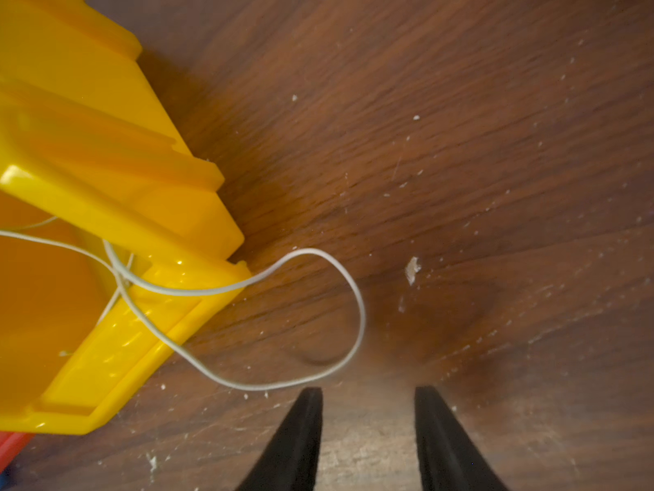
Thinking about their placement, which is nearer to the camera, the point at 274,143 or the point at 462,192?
the point at 462,192

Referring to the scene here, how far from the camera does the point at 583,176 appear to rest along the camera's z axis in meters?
0.09

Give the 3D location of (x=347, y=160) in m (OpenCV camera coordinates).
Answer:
(0.010, -0.036, 0.126)

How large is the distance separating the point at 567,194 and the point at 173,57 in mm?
205

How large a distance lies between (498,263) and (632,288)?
0.04 metres

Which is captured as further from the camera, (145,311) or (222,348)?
(222,348)

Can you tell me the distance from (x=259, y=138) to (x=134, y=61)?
80 millimetres

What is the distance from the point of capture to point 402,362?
11.5cm

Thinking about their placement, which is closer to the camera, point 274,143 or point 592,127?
point 592,127

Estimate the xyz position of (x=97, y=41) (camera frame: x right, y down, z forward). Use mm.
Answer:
(-106, -89, 141)

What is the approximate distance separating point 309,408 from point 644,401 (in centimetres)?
11.4

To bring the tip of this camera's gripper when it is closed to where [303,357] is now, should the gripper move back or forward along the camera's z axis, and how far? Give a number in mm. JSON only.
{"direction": "forward", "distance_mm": 38}

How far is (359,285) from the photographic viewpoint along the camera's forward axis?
4.83 inches

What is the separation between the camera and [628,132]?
8.6cm

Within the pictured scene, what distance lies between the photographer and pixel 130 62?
0.15 m

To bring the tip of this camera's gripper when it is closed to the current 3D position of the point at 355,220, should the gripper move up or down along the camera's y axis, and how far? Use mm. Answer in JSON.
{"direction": "up", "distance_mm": 62}

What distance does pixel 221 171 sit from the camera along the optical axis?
0.15m

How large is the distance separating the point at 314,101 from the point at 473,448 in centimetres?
13.6

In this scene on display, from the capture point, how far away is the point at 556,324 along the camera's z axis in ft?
0.31

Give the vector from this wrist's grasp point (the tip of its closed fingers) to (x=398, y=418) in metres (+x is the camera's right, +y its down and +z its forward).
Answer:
(0.020, 0.018, 0.021)

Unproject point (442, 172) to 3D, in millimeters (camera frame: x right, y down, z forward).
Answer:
(49, -28, 110)

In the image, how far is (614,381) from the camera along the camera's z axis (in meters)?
0.09

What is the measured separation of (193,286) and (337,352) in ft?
0.21

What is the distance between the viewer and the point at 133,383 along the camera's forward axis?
13.6cm

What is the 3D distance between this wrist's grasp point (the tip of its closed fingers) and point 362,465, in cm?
4.8

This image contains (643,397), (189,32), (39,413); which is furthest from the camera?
(189,32)

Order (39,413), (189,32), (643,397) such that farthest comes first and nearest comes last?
(189,32)
(39,413)
(643,397)
